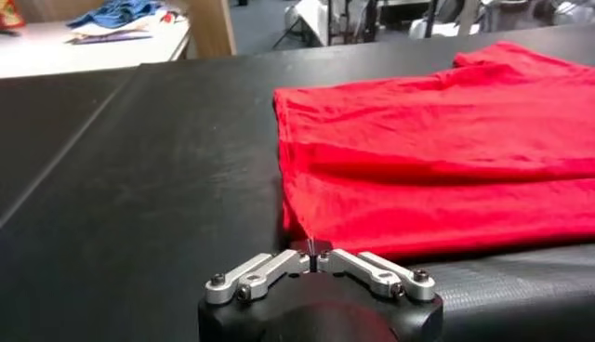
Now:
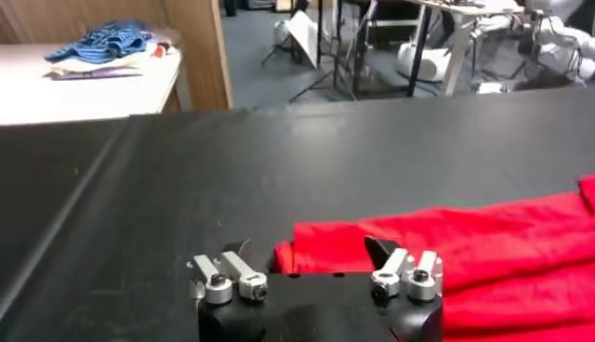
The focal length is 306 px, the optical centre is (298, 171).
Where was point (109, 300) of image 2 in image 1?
[121, 177]
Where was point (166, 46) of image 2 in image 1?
[175, 15]
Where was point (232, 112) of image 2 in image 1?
[234, 57]
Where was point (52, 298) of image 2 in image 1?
[76, 177]
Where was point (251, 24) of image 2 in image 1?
[262, 11]
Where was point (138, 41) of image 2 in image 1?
[148, 6]
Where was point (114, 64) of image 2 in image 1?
[127, 28]
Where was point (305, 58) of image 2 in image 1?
[315, 39]
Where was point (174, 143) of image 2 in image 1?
[179, 80]
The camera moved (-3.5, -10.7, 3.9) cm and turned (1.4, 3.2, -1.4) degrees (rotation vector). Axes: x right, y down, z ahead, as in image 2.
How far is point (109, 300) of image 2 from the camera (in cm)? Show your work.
Same point in image 1: (121, 177)
Lens distortion: small
Corrected for the turn = (121, 177) rotated by (-1.4, -3.2, 1.4) degrees = (97, 180)
Disparity in y = 180 - 300 = -120 px
Pixels from centre = 180 - 171 = 9 px
Depth = (focal length * move down - pixels from centre * move ahead) / disparity = (306 * (-10.7) - 9 * 3.9) / (-120) = (-3274.2 - 35.1) / (-120) = -3309.3 / (-120) = 27.6 cm
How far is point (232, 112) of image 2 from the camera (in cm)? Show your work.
Same point in image 1: (234, 57)
Lens distortion: small
Corrected for the turn = (234, 57) rotated by (-1.4, -3.2, 1.4) degrees = (219, 62)
Disparity in y = 62 - 112 = -50 px
Pixels from centre = 62 - 171 = -109 px
Depth = (focal length * move down - pixels from centre * move ahead) / disparity = (306 * (-10.7) - (-109) * 3.9) / (-50) = (-3274.2 - (-425.1)) / (-50) = -2849.1 / (-50) = 57.0 cm
